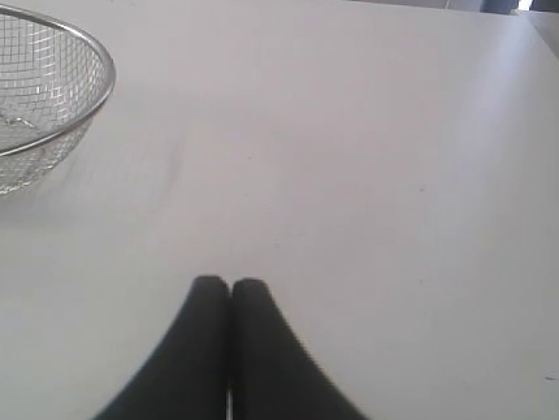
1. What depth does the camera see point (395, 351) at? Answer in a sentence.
The z-distance from the camera to point (395, 351) is 32.9 centimetres.
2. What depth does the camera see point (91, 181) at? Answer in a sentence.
The z-distance from the camera to point (91, 181) is 40.7 centimetres.
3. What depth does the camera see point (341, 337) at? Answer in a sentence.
The z-distance from the camera to point (341, 337) is 33.2 centimetres.
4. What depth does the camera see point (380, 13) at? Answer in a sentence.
The z-distance from the camera to point (380, 13) is 68.8 centimetres.
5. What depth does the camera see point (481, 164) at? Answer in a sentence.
The z-distance from the camera to point (481, 164) is 47.2 centimetres.
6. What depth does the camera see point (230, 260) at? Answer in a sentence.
The z-distance from the camera to point (230, 260) is 36.5 centimetres.
